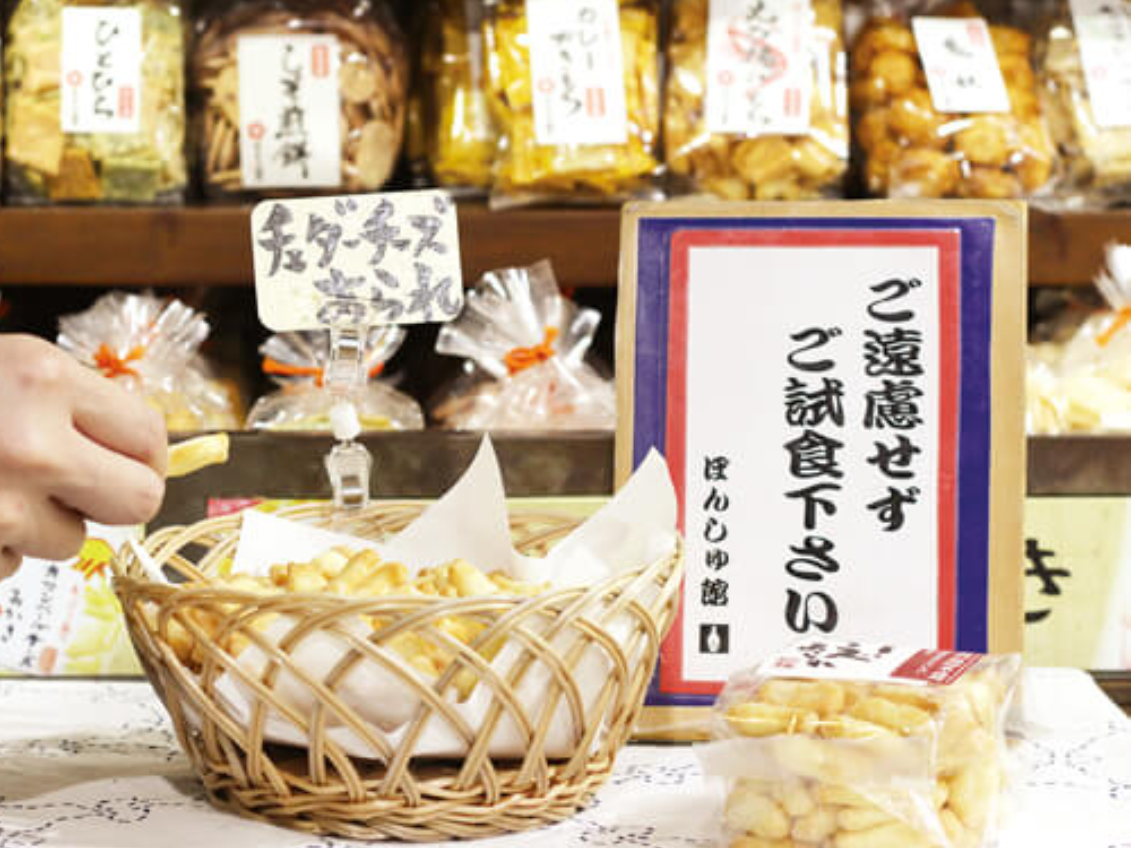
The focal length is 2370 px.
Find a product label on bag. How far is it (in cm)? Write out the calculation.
Location: (288, 111)
Edge pixels: (286, 35), (290, 186)
Span in the image = sqrt((290 - 286)**2 + (186 - 35)**2) = 151 px
Real span ~ 9.6 cm
Depth = focal length * real span / span in the image = 2370 * 9.6 / 151 = 150.7 cm
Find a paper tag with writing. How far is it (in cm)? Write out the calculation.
Location: (356, 261)
Edge pixels: (254, 265), (460, 256)
Span in the image = sqrt((460 - 254)**2 + (265 - 256)**2) = 206 px
Real span ~ 9.2 cm
Depth = focal length * real span / span in the image = 2370 * 9.2 / 206 = 105.8 cm
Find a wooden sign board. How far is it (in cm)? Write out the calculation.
Location: (829, 424)
Edge pixels: (829, 202), (833, 636)
Span in the image = sqrt((833 - 829)**2 + (636 - 202)**2) = 434 px
Real span ~ 20.1 cm
Depth = focal length * real span / span in the image = 2370 * 20.1 / 434 = 109.8 cm
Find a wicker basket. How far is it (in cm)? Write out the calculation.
Location: (347, 738)
Edge pixels: (148, 675), (641, 702)
Span in the image = sqrt((641 - 148)**2 + (702 - 675)**2) = 494 px
Real span ~ 19.8 cm
Depth = focal length * real span / span in the image = 2370 * 19.8 / 494 = 95.0 cm
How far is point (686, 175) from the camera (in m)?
1.512
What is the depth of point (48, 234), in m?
1.461
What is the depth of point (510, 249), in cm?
146.0
